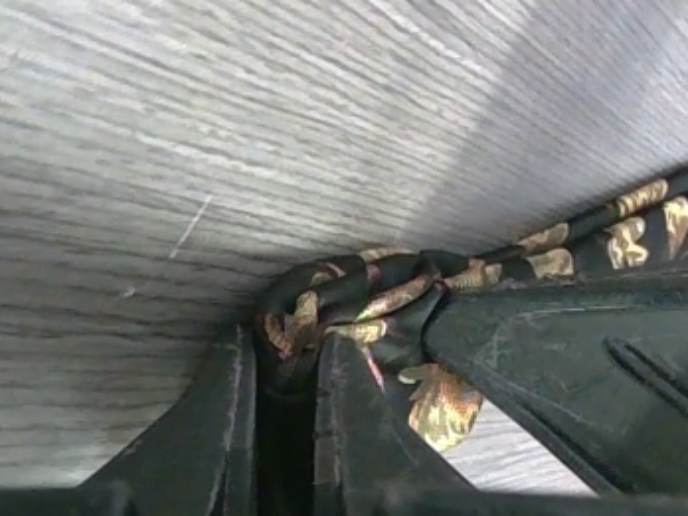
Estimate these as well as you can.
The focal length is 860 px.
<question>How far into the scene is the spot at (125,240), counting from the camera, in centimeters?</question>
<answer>around 12.4 cm</answer>
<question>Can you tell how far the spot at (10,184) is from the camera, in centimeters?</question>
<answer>around 10.6 cm</answer>
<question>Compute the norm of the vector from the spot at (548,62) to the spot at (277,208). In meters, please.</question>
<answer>around 0.086 m</answer>
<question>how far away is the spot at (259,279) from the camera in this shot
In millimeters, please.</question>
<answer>around 151 mm</answer>
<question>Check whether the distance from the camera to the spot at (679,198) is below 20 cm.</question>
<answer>no</answer>
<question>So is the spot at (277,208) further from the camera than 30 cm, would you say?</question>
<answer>no</answer>
